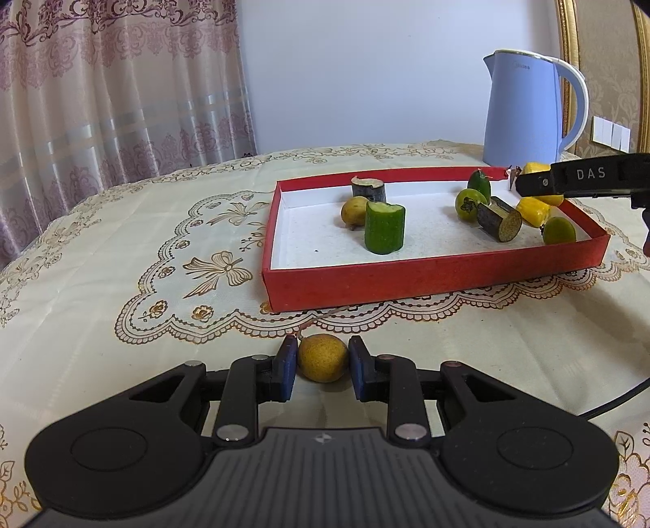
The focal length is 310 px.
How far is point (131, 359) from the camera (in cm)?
17.3
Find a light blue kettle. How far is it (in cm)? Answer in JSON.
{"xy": [524, 112], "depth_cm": 37.7}
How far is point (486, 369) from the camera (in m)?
0.15
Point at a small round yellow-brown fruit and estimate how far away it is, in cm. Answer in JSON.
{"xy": [321, 352], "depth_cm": 13.6}
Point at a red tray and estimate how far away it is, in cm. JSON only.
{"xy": [315, 286], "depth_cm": 18.9}
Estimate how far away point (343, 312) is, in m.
0.20
